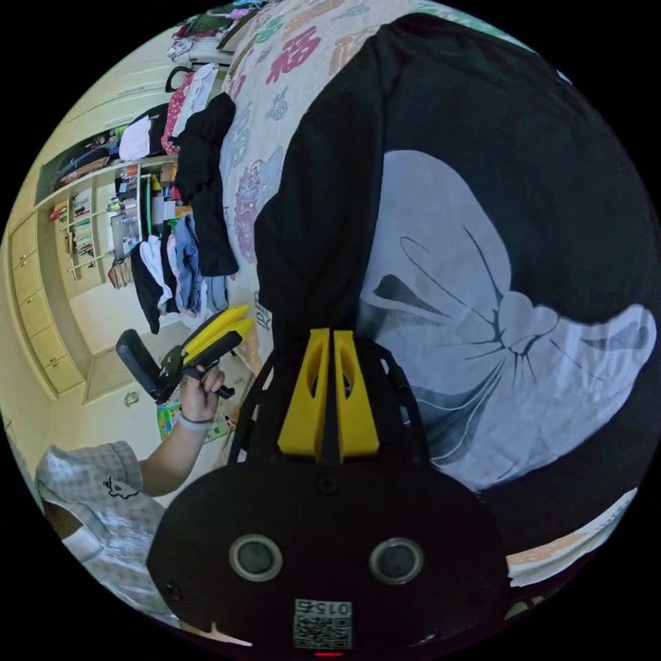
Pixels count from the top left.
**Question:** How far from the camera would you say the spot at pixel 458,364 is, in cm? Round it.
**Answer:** The spot at pixel 458,364 sits about 11 cm away.

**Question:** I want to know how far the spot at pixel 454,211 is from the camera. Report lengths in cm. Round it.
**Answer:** About 8 cm from the camera.

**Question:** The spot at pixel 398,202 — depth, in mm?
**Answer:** Estimated at 100 mm.

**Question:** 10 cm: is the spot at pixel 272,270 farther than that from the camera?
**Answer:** yes

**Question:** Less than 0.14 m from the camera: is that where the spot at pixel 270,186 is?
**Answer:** no

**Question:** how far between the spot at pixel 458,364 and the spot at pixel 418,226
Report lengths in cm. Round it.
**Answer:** It's about 9 cm.

